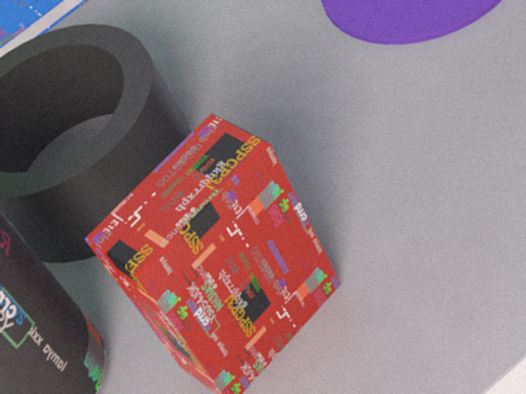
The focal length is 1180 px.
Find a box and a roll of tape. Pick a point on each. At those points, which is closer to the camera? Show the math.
Box: at (218, 255), depth: about 40.6 cm
Roll of tape: at (66, 98), depth: about 56.7 cm
Depths: 40.6 < 56.7
Answer: box
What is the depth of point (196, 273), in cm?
40.2
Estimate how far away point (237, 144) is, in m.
0.405
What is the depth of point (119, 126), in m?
0.494
